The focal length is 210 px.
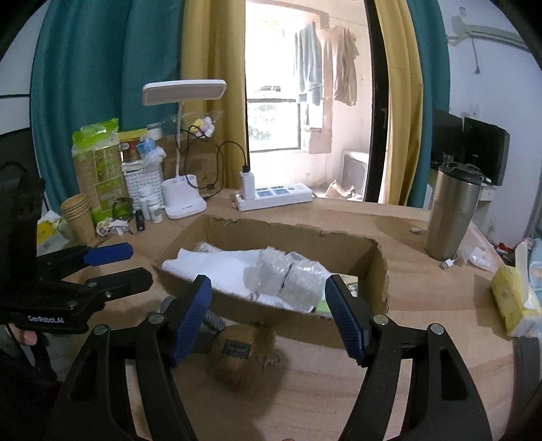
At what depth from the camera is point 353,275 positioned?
262 mm

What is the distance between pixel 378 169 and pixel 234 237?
3.856 ft

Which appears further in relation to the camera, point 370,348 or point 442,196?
point 442,196

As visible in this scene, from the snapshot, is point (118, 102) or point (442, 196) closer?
point (442, 196)

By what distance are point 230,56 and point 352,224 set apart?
1.949 feet

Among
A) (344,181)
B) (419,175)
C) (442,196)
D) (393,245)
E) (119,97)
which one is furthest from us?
(344,181)

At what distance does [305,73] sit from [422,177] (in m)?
1.153

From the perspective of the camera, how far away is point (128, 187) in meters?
0.441

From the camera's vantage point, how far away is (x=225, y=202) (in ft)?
1.739

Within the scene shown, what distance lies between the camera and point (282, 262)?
0.185m

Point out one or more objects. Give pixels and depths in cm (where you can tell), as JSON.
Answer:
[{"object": "power strip", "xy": [274, 197], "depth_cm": 48.9}, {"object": "steel tumbler", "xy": [451, 210]}, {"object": "tissue pack", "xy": [512, 299]}, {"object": "brown furry pouch", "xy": [241, 353], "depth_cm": 16.2}, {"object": "cardboard box", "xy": [305, 328], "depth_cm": 17.0}]

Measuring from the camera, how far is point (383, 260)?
20.3 centimetres

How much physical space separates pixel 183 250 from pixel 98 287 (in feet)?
0.537

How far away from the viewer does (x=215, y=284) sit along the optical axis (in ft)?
0.673

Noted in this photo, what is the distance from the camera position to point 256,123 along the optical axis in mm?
2199

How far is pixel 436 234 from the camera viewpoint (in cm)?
27.4

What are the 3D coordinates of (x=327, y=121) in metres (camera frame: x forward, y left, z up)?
(2.241, -0.716, 1.210)

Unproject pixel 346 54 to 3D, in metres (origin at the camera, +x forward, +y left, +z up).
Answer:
(1.171, -0.625, 1.330)
